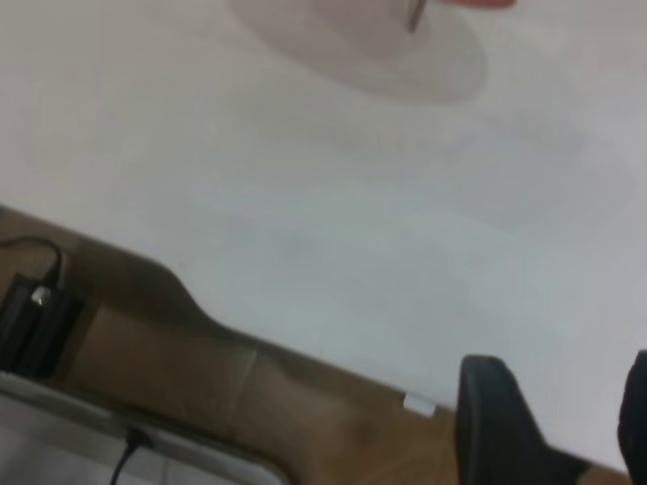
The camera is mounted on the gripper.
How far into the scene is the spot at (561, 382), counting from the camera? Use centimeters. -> About 39.1 cm.
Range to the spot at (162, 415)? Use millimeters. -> About 1242 mm.
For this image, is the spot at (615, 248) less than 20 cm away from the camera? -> No.
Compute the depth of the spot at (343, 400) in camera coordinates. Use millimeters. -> About 1257 mm.
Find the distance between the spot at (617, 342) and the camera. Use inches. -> About 15.6 in.
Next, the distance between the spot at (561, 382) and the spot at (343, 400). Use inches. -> About 35.5 in.
